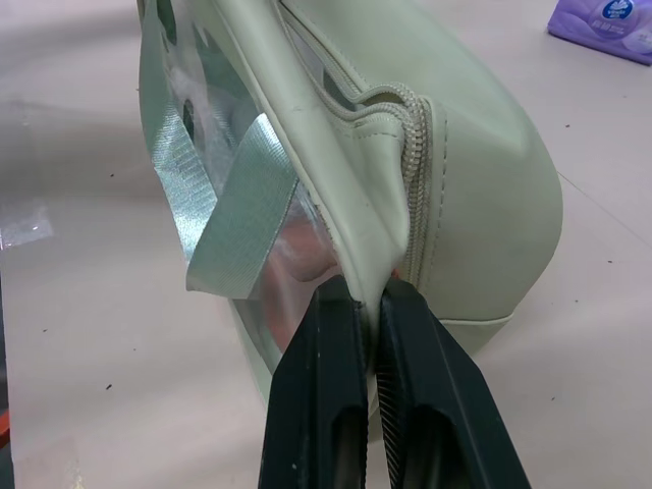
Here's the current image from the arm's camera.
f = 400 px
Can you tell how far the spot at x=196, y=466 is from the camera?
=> 17.3 cm.
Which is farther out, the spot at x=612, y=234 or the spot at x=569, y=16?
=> The spot at x=569, y=16.
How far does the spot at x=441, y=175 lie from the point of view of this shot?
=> 10.1 cm.
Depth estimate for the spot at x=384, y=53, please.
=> 11.5 cm.
